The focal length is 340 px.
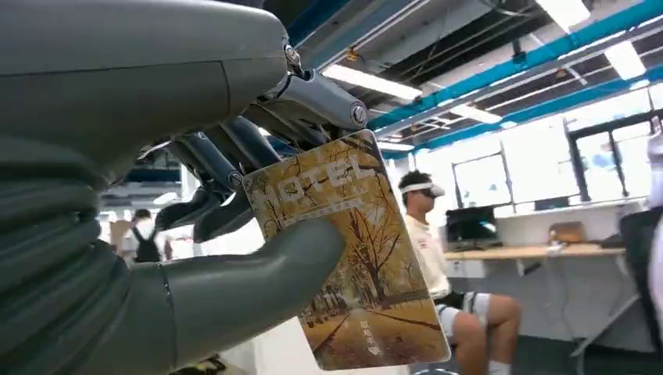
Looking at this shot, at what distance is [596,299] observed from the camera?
212.6 centimetres

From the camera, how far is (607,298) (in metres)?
2.088

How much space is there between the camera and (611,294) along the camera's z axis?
6.825 feet

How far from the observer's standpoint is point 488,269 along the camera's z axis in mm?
2531

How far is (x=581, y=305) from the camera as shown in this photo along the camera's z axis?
7.146 ft

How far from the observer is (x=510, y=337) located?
1.882 metres

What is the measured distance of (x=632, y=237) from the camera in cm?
64.9

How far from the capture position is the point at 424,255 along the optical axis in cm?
186.3

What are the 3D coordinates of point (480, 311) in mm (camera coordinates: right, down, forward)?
(846, 683, 1905)

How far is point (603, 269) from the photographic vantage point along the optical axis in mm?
2101
